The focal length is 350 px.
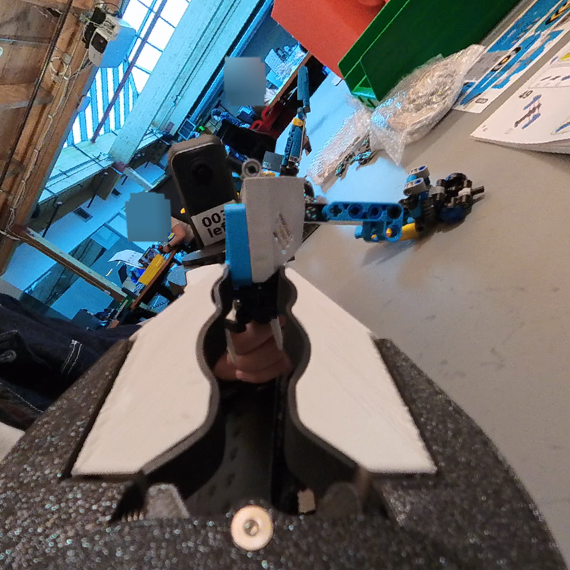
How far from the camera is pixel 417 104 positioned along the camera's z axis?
0.405 meters

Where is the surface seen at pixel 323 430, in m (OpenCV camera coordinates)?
(0.007, 0.030, 0.069)

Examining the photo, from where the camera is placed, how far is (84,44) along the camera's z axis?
445.3 centimetres

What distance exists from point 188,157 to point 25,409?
0.269 m

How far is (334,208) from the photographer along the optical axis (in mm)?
151

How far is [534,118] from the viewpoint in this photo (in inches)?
11.21

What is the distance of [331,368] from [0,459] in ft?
1.061

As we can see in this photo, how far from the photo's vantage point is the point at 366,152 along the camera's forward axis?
0.544 metres

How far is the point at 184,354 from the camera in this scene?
0.086 metres

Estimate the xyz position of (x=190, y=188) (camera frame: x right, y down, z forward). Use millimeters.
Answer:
(-76, -73, 271)

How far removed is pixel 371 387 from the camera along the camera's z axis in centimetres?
8.0

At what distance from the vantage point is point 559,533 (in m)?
0.125

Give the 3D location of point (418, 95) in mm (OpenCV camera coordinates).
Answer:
(140, -201, 404)

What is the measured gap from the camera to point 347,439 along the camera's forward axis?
0.068 meters

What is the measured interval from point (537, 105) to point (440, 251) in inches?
5.31

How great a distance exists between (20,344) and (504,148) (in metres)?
0.462
